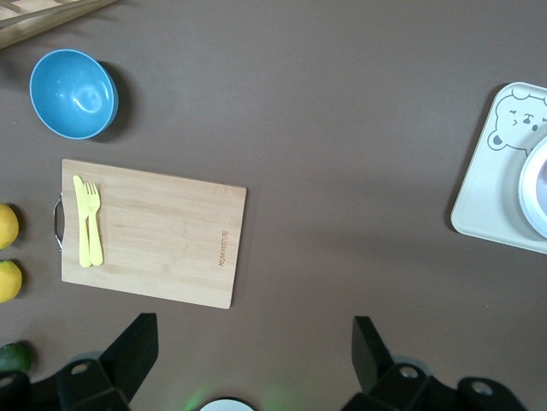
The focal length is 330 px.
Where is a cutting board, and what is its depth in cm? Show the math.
Position in the image: (169, 229)
Edges: (65, 221), (237, 248)
Span in the image = sqrt((237 - 65)^2 + (248 - 221)^2) = 174 px
True span: about 32.4 cm
Depth = focal length * true span / span in the image = 330 * 32.4 / 174 = 61.4 cm
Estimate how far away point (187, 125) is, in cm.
57.6
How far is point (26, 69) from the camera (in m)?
0.564
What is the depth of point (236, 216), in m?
0.597
